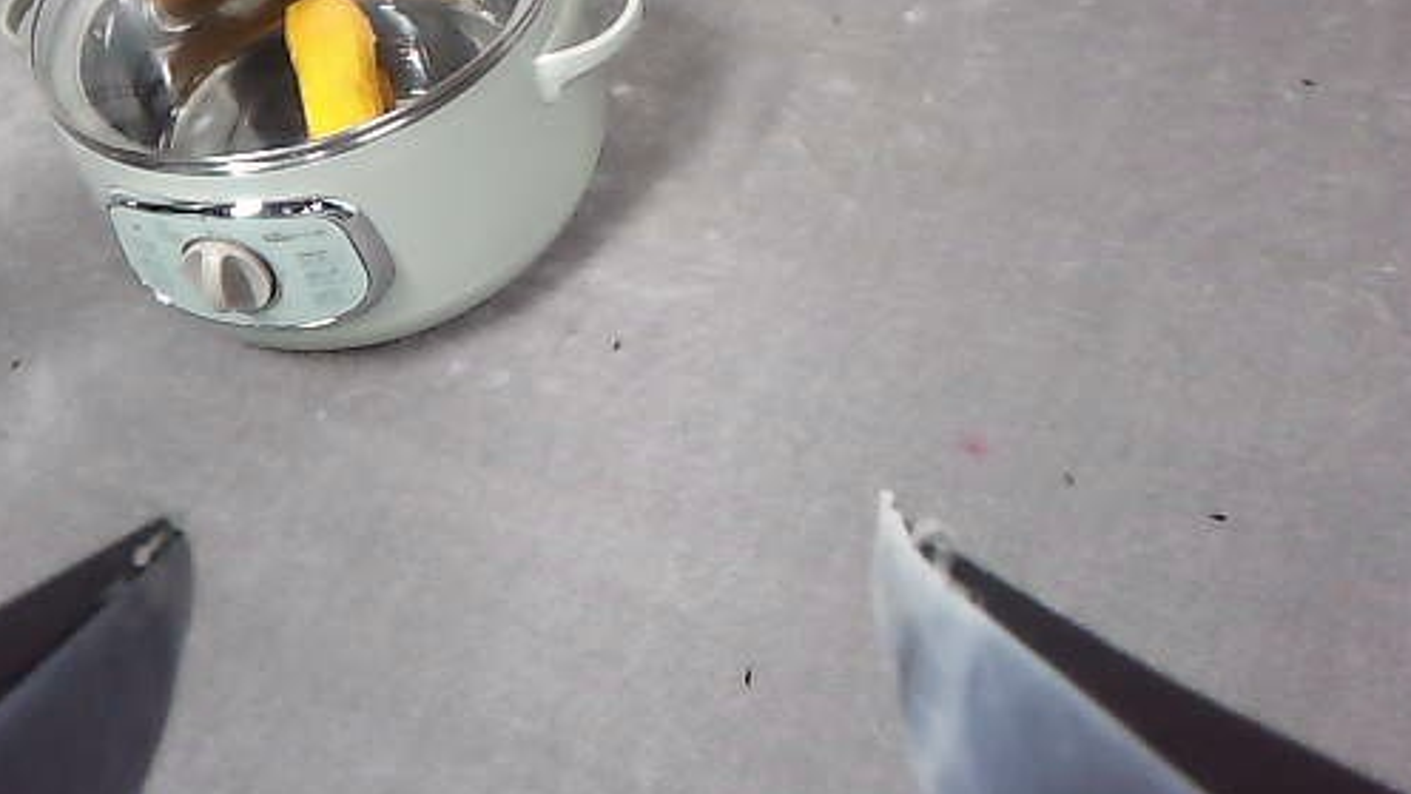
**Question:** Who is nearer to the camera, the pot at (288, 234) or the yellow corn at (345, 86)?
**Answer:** The pot

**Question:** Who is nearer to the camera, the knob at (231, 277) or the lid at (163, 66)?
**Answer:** The knob

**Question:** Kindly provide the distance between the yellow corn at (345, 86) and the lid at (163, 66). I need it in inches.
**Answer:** 3.5 in

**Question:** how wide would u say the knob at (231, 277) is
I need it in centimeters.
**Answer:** 3.6 cm

